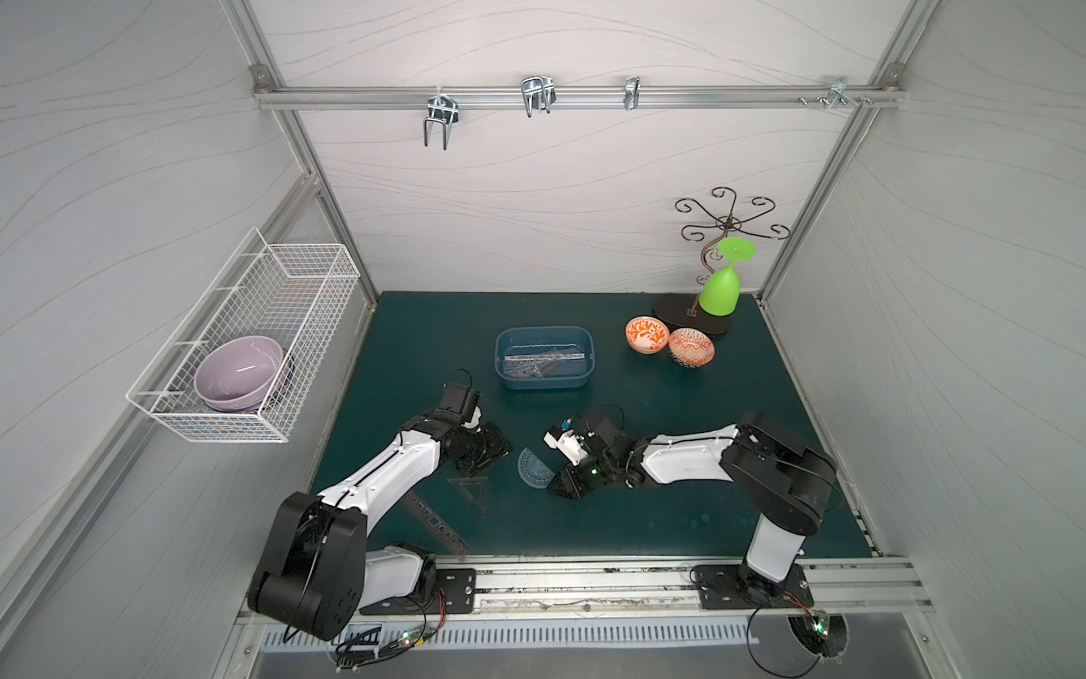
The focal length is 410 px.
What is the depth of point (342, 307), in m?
0.759
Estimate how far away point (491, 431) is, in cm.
79.8
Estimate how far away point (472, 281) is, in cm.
122.7
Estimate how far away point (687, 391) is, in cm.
103.7
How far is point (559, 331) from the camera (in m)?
1.074
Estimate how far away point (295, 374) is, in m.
0.623
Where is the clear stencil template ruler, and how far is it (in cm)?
(534, 366), 106.4 cm
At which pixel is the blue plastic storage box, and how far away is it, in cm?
(526, 357), 107.8 cm
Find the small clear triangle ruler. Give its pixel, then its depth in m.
(478, 494), 0.868 m
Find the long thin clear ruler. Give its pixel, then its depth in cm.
(538, 357), 107.6 cm
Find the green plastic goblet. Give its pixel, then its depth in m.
(720, 293), 0.934 m
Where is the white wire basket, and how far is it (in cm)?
(276, 306), 77.4 cm
